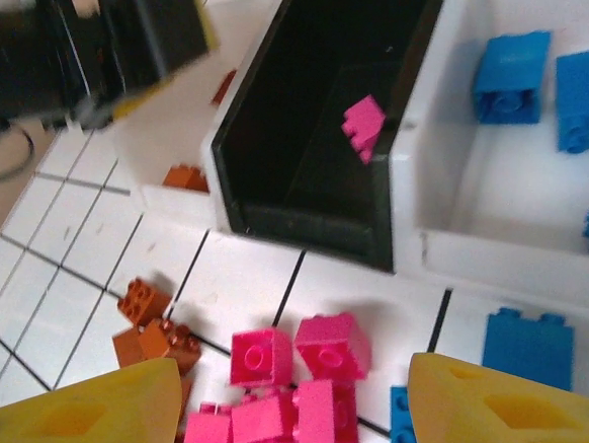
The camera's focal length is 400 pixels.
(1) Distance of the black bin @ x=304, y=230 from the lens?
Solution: 239 mm.
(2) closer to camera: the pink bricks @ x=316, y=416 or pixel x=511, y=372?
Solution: Pixel x=511, y=372.
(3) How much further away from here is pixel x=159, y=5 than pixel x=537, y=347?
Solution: 35 mm.
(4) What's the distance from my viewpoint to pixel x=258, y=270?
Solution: 293 mm.
